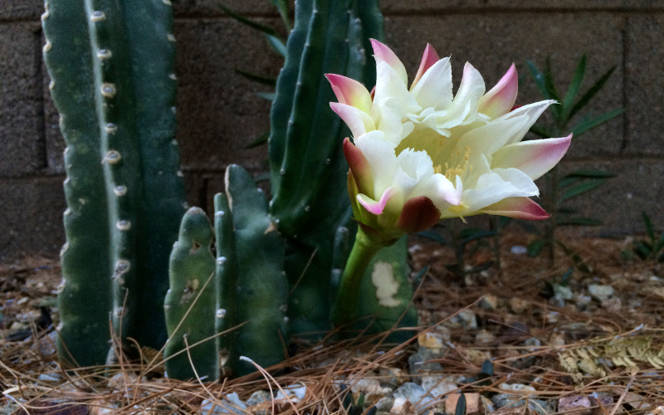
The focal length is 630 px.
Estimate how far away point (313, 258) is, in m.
0.463
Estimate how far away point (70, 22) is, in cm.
42.2
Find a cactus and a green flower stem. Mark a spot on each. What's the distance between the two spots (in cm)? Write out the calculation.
Cactus: at (234, 283), depth ≈ 40.3 cm
Green flower stem: at (353, 279), depth ≈ 41.2 cm
Gap in the image plane ≈ 7.7 cm
Depth gap = 41.2 - 40.3 = 0.9 cm
Total distance = √(gap in the image plane² + depth gap²) = √(7.7² + 0.9²) = 7.8 cm
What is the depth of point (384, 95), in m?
0.334
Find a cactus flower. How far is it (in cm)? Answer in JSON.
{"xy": [433, 154], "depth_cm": 36.0}
